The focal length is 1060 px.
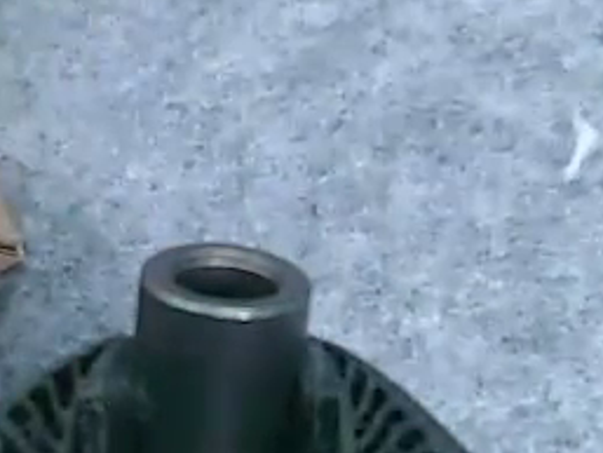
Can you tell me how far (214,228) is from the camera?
19.2 centimetres

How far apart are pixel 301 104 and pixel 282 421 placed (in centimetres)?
8.6

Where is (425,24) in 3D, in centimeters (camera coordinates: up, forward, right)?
(3.7, 19.1, 2.3)

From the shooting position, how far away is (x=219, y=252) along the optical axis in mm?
128

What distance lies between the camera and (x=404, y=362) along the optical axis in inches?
7.25

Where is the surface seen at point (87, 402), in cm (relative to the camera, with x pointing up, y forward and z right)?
(-1.8, 11.1, -2.2)

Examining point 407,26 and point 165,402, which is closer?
point 165,402

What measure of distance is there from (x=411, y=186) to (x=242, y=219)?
0.102 feet

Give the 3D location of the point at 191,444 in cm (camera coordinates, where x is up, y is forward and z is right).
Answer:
(-2.3, 11.5, -1.2)

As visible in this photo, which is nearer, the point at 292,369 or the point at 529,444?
the point at 292,369

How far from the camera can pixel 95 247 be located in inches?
7.71

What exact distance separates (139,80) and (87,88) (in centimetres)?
1.0

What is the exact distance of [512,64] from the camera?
7.37 inches

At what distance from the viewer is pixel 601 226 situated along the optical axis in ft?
0.60

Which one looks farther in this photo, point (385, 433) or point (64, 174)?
point (64, 174)

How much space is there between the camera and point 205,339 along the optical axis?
111 millimetres

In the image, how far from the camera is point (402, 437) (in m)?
0.11

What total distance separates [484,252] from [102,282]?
0.228 ft

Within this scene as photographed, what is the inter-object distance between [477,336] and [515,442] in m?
0.02

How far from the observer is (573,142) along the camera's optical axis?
0.603 ft
